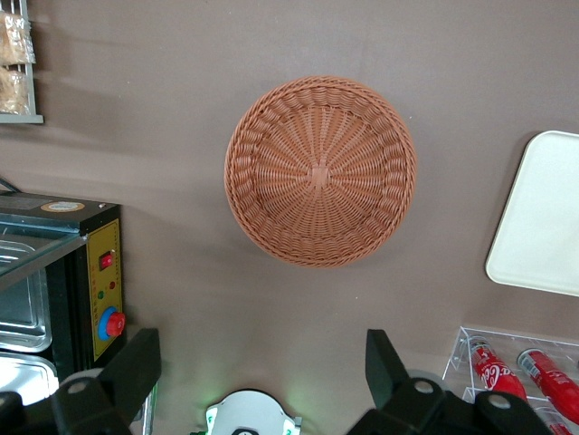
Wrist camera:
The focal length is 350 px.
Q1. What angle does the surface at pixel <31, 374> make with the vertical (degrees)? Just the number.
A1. 86

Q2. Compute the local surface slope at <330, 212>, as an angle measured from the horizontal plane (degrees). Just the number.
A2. 4

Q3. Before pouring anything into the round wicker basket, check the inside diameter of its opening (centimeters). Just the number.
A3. 27

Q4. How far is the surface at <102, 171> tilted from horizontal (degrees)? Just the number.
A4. 0

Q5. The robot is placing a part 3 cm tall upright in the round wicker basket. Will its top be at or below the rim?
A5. yes

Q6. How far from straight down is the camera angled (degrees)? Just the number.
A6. 16

